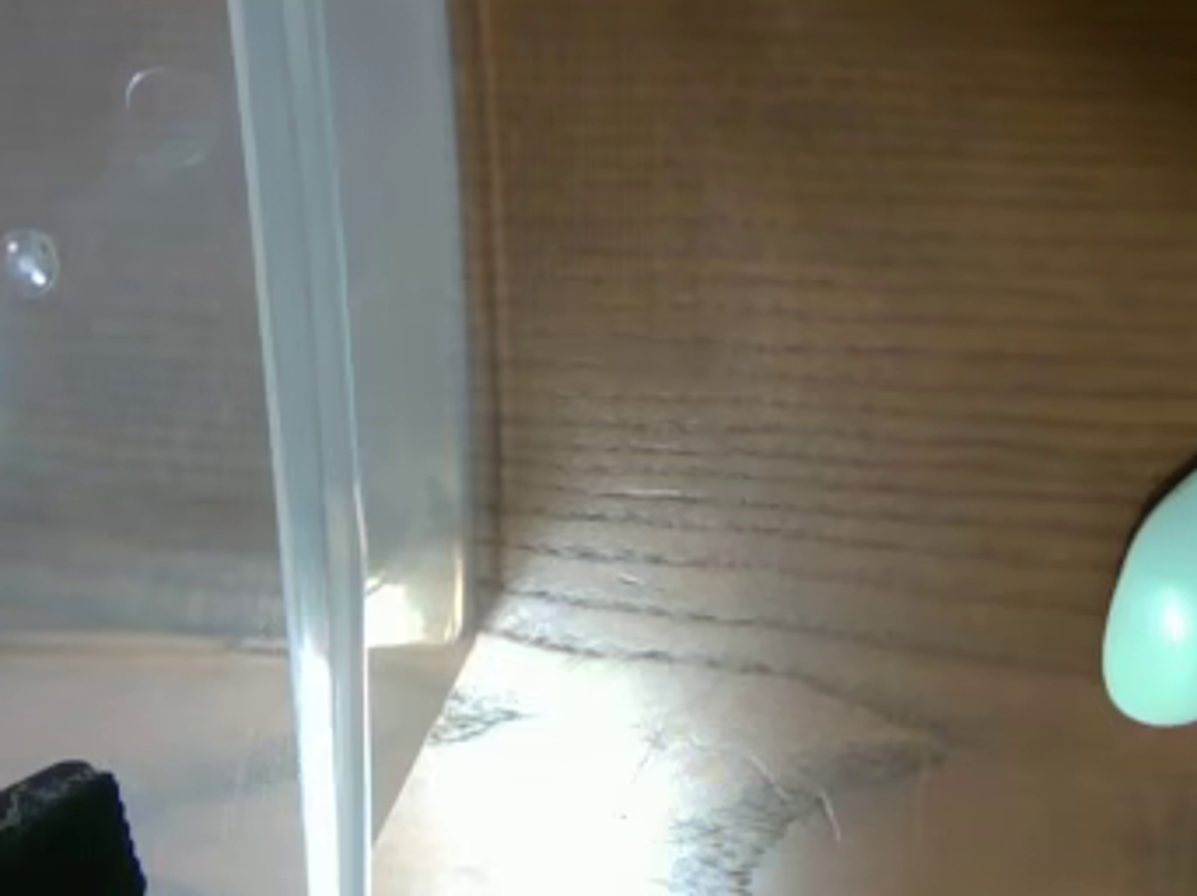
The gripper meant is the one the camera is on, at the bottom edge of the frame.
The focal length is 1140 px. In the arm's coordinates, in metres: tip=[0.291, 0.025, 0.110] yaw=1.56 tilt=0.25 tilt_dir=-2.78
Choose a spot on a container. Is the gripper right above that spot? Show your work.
Container: pixel (12, 306)
Spot straight below the gripper: (723, 512)
Offset right in the picture ≈ -0.139 m
Offset up in the picture ≈ 0.038 m
Picture right, in the arm's axes = (cos(yaw), sin(yaw)) = (cos(1.56), sin(1.56)) = (0.011, 1.000)
Picture up, in the arm's axes = (-sin(yaw), cos(yaw)) = (-1.000, 0.011)
Move = offset right × picture right + offset up × picture up = -0.139 × (0.011, 1.000) + 0.038 × (-1.000, 0.011) = (-0.040, -0.139) m
Goal = tip + move = (0.291, 0.025) + (-0.040, -0.139) = (0.251, -0.114) m
Distance to move = √((-0.040)² + (-0.139)²) = 0.145 m
Lined up (within 0.02 m)? 0.145 ≥ 0.02, so no
